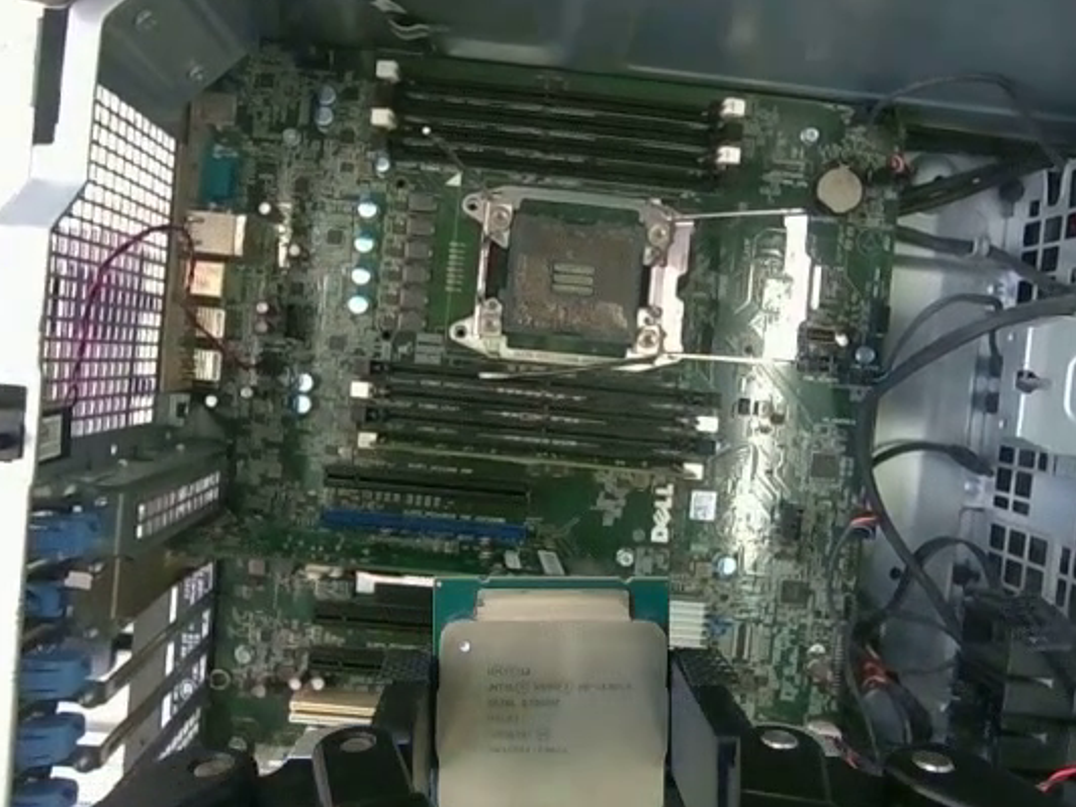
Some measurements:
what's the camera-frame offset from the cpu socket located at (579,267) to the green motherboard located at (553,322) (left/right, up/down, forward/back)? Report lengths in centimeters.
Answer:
1.2 cm to the left; 2.4 cm down; 0.0 cm forward
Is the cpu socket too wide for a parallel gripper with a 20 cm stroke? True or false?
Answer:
false
